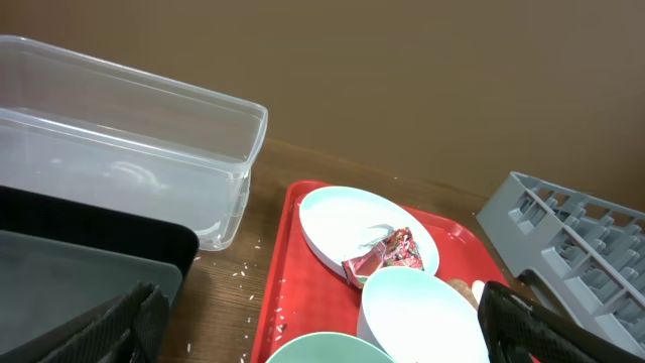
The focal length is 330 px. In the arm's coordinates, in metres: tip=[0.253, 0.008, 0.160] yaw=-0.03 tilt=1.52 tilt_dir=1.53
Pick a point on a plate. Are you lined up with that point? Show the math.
Plate: pixel (343, 218)
Going straight down, the gripper lands: below the picture
Offset right in the picture ~ 0.079 m
Offset up in the picture ~ 0.290 m
Picture right, in the arm's axes = (cos(yaw), sin(yaw)) = (cos(-0.03), sin(-0.03)) = (1.000, -0.030)
Picture up, in the arm's axes = (-sin(yaw), cos(yaw)) = (0.030, 1.000)
Move = offset right * picture right + offset up * picture up = 0.079 * (1.000, -0.030) + 0.290 * (0.030, 1.000) = (0.088, 0.288) m
Target = tip + move = (0.253, 0.008) + (0.088, 0.288) = (0.341, 0.296) m
Length of the move = sqrt(0.088**2 + 0.288**2) = 0.301 m
Lined up (within 0.02 m)? 0.301 >= 0.02, so no
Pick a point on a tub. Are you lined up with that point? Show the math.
Tub: pixel (120, 151)
Going straight down, the gripper lands: below the picture
Offset right in the picture ~ -0.151 m
Offset up in the picture ~ 0.183 m
Picture right, in the arm's axes = (cos(yaw), sin(yaw)) = (cos(-0.03), sin(-0.03)) = (1.000, -0.030)
Picture up, in the arm's axes = (-sin(yaw), cos(yaw)) = (0.030, 1.000)
Move = offset right * picture right + offset up * picture up = -0.151 * (1.000, -0.030) + 0.183 * (0.030, 1.000) = (-0.146, 0.188) m
Target = tip + move = (0.253, 0.008) + (-0.146, 0.188) = (0.107, 0.196) m
Length of the move = sqrt((-0.146)**2 + 0.188**2) = 0.238 m
Lined up (within 0.02 m)? 0.238 >= 0.02, so no
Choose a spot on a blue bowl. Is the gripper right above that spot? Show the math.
Blue bowl: pixel (418, 318)
Going straight down, the gripper lands: below the picture
Offset right in the picture ~ 0.142 m
Offset up in the picture ~ 0.138 m
Picture right, in the arm's axes = (cos(yaw), sin(yaw)) = (cos(-0.03), sin(-0.03)) = (1.000, -0.030)
Picture up, in the arm's axes = (-sin(yaw), cos(yaw)) = (0.030, 1.000)
Move = offset right * picture right + offset up * picture up = 0.142 * (1.000, -0.030) + 0.138 * (0.030, 1.000) = (0.146, 0.134) m
Target = tip + move = (0.253, 0.008) + (0.146, 0.134) = (0.399, 0.142) m
Length of the move = sqrt(0.146**2 + 0.134**2) = 0.198 m
Lined up (within 0.02 m)? 0.198 >= 0.02, so no
